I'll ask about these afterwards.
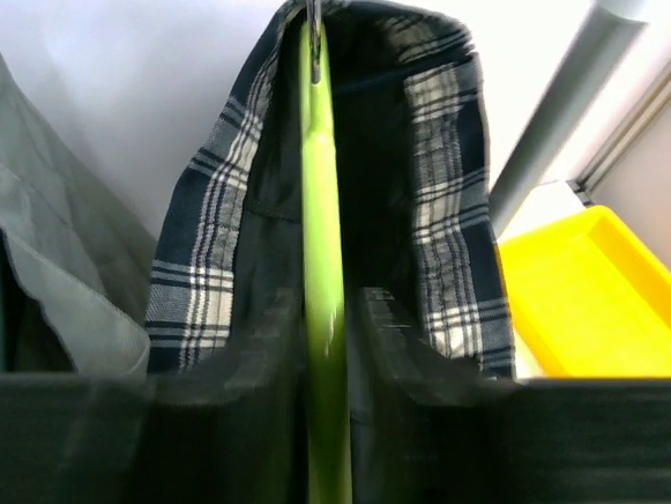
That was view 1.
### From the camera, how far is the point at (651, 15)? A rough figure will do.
15 cm

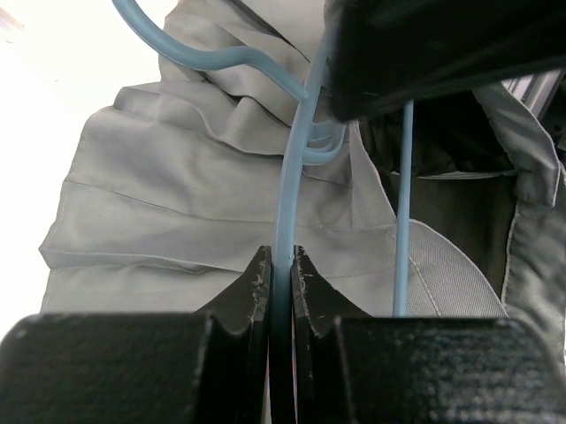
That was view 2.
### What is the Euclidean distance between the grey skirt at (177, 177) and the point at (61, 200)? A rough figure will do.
14 cm

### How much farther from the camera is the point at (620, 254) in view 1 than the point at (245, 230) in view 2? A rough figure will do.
42 cm

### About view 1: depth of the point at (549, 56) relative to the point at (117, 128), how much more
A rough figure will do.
11 cm

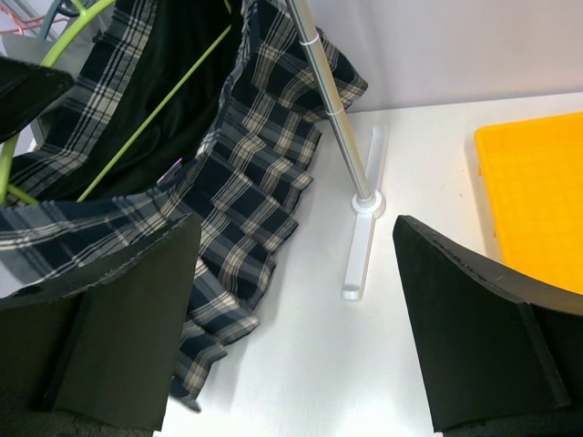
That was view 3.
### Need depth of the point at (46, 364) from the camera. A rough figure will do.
6 cm

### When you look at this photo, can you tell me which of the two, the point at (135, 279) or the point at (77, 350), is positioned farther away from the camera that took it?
the point at (135, 279)

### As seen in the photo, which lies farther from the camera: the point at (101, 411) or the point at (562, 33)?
the point at (562, 33)

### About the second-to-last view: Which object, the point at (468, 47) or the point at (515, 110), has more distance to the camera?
the point at (515, 110)

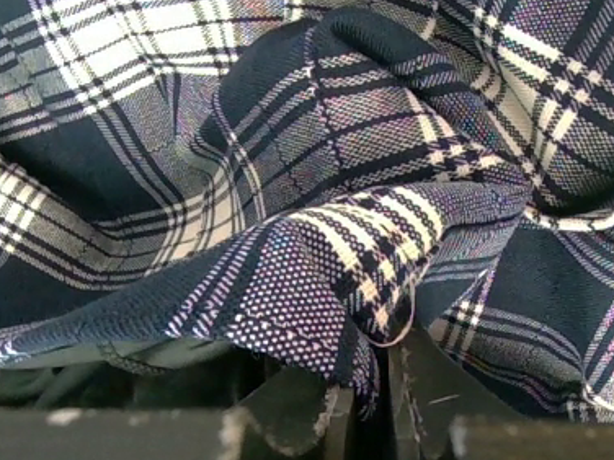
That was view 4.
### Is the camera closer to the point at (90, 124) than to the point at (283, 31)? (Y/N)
N

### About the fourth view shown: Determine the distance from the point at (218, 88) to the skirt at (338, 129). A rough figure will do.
5 cm

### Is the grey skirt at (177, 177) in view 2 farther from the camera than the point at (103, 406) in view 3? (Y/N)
Y

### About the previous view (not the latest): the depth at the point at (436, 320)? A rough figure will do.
11 cm

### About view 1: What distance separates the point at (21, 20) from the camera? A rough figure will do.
33 cm

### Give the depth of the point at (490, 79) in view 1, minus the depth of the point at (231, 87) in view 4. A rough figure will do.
35 cm

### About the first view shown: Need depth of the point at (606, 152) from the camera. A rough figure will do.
78 cm

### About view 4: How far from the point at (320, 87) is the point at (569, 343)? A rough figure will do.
11 cm

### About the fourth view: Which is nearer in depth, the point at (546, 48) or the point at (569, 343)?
the point at (546, 48)

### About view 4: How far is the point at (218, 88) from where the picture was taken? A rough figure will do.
21 cm

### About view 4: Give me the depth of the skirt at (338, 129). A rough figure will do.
18 cm

